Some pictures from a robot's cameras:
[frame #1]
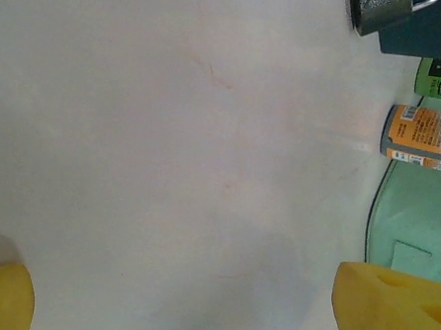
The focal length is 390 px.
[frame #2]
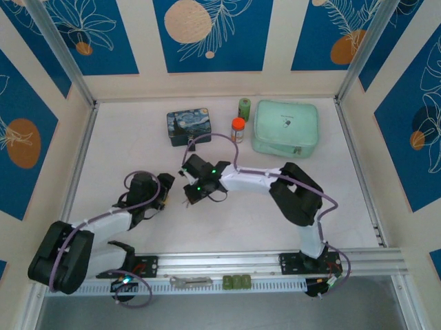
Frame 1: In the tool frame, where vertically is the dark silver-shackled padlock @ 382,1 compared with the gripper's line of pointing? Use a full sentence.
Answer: Looking through the wrist camera, the vertical separation between the gripper's forward line and the dark silver-shackled padlock @ 382,1 is 4.9 cm up.
